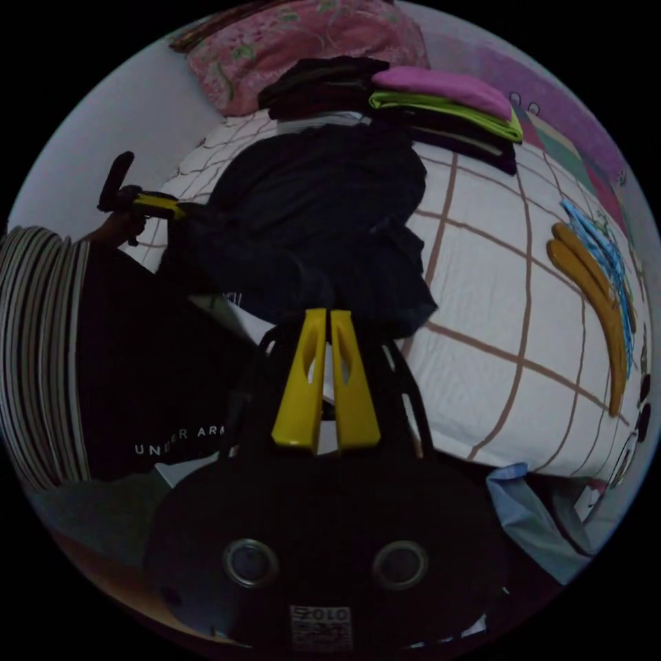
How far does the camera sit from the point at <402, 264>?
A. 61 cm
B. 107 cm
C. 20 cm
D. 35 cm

D.

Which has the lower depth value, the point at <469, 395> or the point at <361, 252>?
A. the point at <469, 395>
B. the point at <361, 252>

A.

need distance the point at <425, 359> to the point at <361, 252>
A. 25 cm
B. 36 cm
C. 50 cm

A.

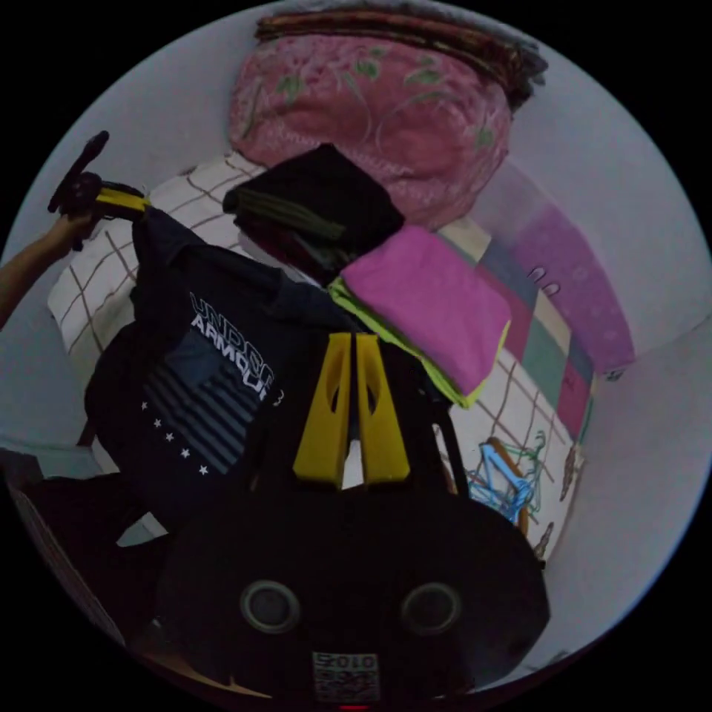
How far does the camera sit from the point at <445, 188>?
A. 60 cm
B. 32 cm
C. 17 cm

A.

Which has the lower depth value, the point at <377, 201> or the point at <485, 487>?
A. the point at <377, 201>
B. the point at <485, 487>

A.

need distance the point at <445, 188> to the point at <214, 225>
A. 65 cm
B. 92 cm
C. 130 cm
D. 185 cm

B.

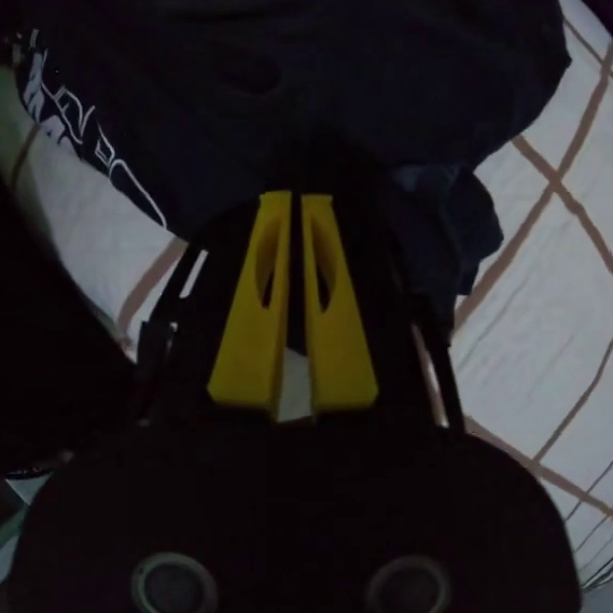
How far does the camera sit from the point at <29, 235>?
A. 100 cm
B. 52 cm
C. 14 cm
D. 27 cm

D.

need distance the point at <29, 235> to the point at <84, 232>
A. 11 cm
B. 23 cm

A.

